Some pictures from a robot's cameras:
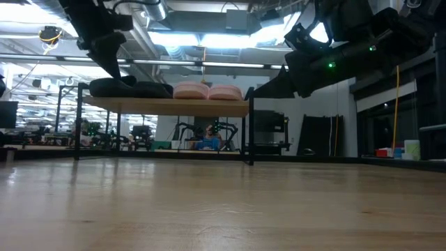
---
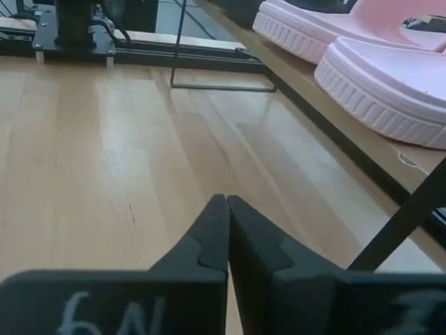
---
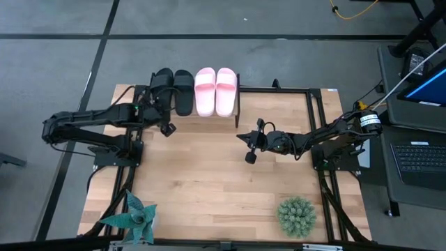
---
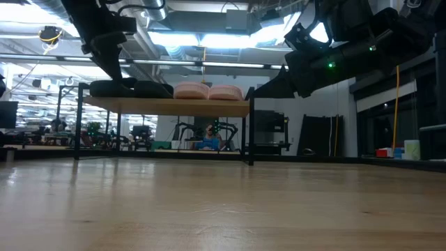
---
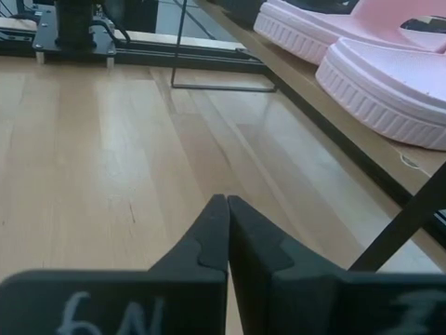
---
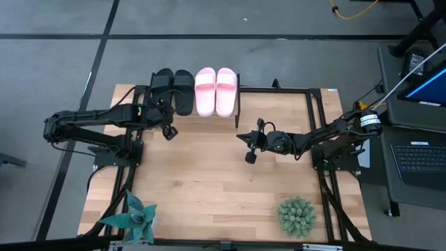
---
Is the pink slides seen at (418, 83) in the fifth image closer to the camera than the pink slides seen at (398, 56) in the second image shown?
yes

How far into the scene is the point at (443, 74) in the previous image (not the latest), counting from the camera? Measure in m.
about 0.196 m

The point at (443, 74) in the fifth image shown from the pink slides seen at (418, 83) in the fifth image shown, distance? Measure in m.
about 0.055 m

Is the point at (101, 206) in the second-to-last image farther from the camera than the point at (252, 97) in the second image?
no

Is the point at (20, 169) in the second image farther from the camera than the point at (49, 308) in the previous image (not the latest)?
yes

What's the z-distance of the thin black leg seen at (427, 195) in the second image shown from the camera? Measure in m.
about 0.146 m

